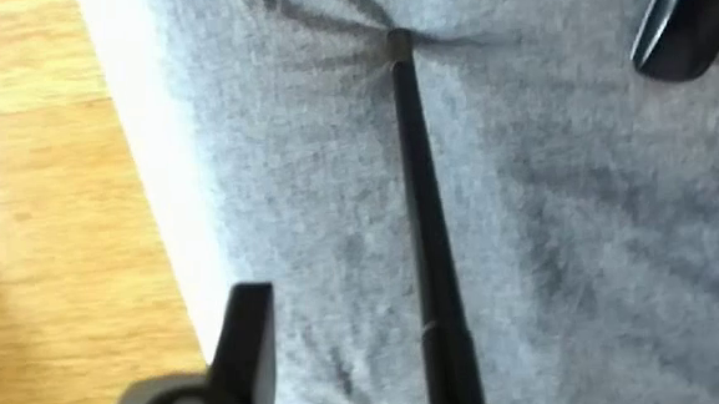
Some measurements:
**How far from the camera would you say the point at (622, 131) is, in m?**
0.788 metres.

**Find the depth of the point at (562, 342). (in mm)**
897 millimetres.

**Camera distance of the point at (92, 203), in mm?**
1405 millimetres.

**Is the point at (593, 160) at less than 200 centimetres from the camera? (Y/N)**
Y.

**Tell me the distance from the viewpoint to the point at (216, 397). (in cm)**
11.6 centimetres.

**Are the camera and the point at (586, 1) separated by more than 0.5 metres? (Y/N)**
Y.

